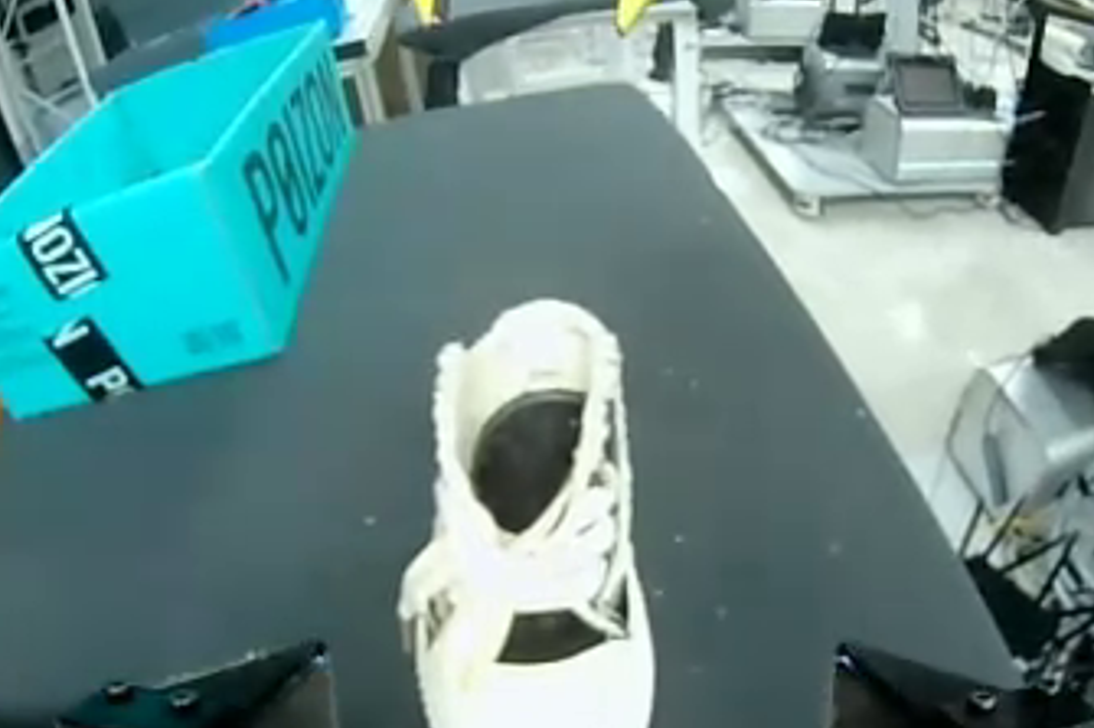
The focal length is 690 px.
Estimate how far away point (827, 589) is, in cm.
30.9
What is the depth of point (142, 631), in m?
0.317
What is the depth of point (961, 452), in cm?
106.9
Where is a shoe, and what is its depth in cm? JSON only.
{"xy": [533, 563], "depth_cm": 24.6}
